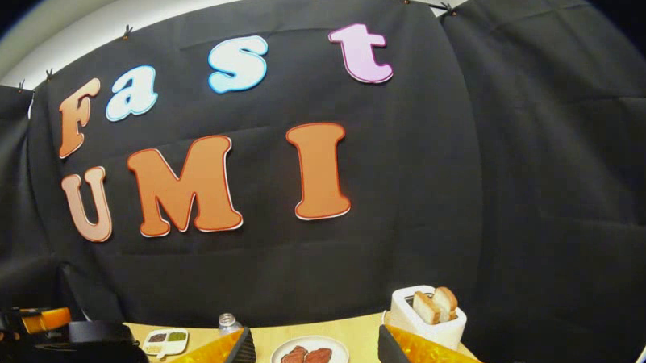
Q1. Please report the distance between the lens and the small bottle located at <229, 320>.
A1. About 19.0 inches

Q2. From this vantage point, how far off is the two-part seasoning dish located at <165, 339>?
A2. About 22.0 inches

Q3. farther from camera: pixel <327, 257> than pixel <448, 335>? (yes/no)
A3. Yes

Q4. What depth does the camera see pixel <465, 311> at?
A4. About 30.4 inches

Q5. What's the depth to pixel <401, 57>?
A5. About 30.2 inches

